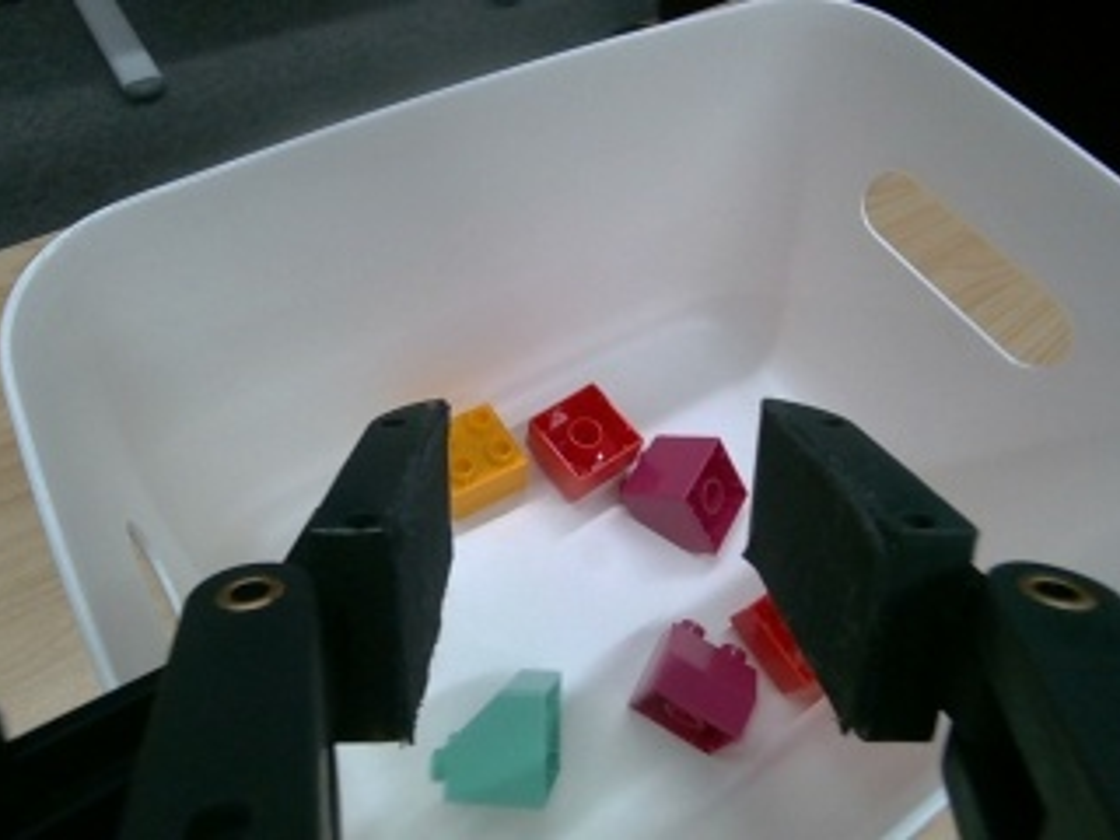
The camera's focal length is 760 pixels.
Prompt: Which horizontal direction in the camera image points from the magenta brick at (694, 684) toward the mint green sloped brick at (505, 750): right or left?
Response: left

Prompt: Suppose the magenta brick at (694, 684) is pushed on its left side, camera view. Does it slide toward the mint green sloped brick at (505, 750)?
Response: no

